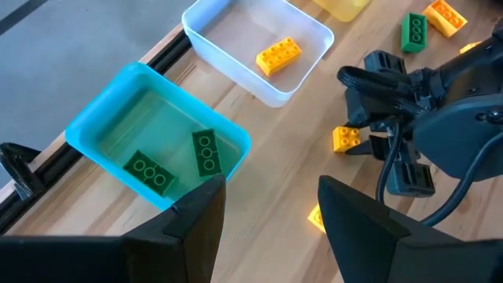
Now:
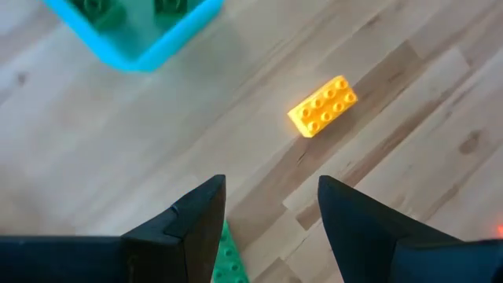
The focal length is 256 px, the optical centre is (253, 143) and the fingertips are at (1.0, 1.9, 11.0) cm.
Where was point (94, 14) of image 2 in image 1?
[161, 187]
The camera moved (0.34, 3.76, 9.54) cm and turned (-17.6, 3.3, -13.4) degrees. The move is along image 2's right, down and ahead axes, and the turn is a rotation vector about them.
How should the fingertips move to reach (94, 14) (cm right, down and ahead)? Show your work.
Same point in image 1: (161, 187)
Lens distortion: small
With the camera's turn undone = (161, 187) rotated by (17.6, -3.3, 13.4) degrees = (145, 83)
Parallax in y = 83 - 14 = 69 px
Pixels from centre = 83 - 143 = -60 px
Depth = (focal length × move down - pixels from centre × move ahead) / parallax = (256 × 3.76 - (-60) × 9.54) / 69 = (962.56 - (-572.4)) / 69 = 1534.96 / 69 = 22.2 cm
Right of the camera ≈ -13.9 cm
Down from the camera ≈ -11.3 cm
Offset = (right, down, depth) - fingertips = (-13.9, -11.3, 22.2) - (1.0, 1.9, 11.0) = (-14.9, -13.2, 11.2) cm
Between the fingers? no
